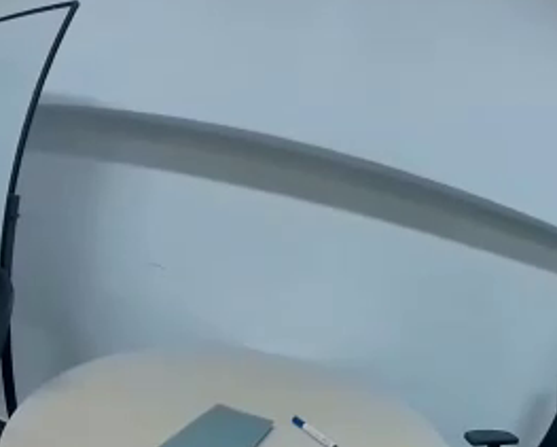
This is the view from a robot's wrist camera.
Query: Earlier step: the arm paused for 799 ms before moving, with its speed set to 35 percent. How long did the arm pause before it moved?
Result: The arm paused for 799 ms.
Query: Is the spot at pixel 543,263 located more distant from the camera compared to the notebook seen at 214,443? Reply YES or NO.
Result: YES
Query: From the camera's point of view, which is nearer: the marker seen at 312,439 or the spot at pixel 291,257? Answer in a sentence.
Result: Looking at the marker seen at 312,439 and the spot at pixel 291,257, what sits nearer the lens is the marker seen at 312,439.
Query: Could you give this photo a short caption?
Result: A quiet table by a pale wall
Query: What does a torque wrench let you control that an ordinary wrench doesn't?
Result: It lets you control how much twisting force is applied to a fastener.
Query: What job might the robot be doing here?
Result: Unclear, perhaps handling items on the table.
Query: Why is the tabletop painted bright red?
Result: It isn't red; it's pale cream.
